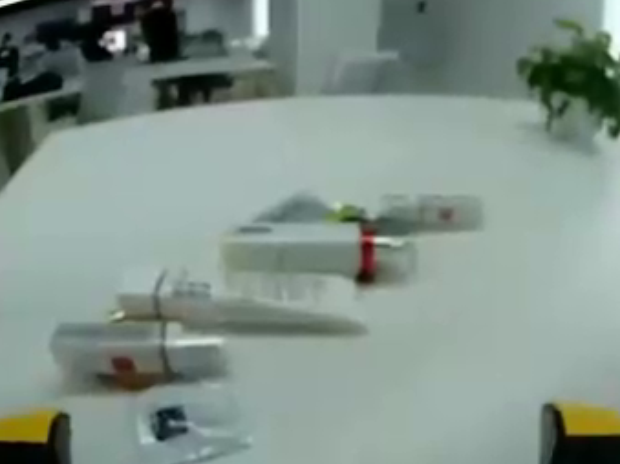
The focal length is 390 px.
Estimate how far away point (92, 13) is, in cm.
369.1
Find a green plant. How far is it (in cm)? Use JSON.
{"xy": [582, 70], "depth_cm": 74.0}
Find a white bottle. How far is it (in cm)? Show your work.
Position in the image: (245, 300)
Edge pixels: (239, 327), (242, 272)
Span in the image = √((242 − 239)² + (327 − 272)²) = 55 px
True span ≈ 4.3 cm
Distance = focal length × true span / span in the image = 390 × 4.3 / 55 = 30.5 cm
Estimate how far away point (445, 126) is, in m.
0.881
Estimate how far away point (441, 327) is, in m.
0.285
